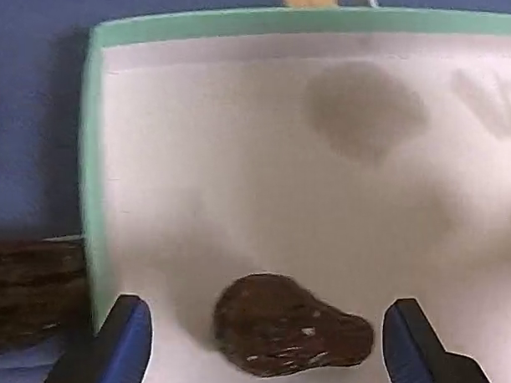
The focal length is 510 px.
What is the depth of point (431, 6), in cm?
24.9
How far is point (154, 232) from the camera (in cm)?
18.1
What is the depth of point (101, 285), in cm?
14.7
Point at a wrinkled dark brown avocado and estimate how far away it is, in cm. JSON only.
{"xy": [274, 327], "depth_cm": 14.6}
